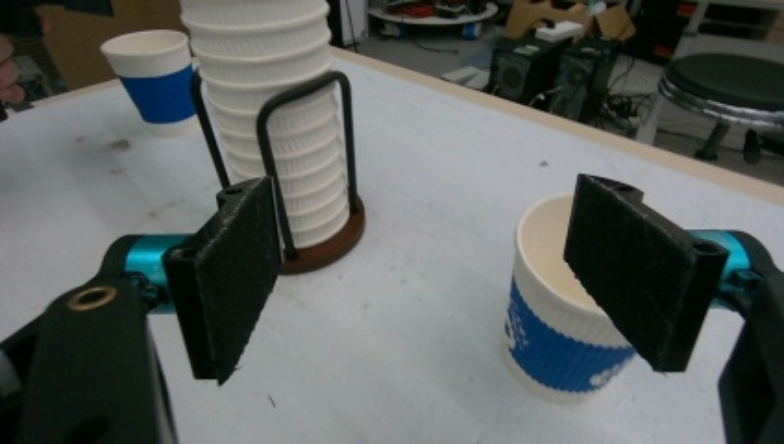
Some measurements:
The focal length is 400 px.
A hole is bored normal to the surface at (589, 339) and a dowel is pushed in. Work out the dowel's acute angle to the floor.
About 6 degrees
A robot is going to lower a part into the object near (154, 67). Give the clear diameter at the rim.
About 7 cm
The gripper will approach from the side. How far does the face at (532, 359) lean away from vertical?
About 5 degrees
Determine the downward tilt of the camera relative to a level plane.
About 41 degrees
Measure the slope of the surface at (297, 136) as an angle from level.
About 90 degrees
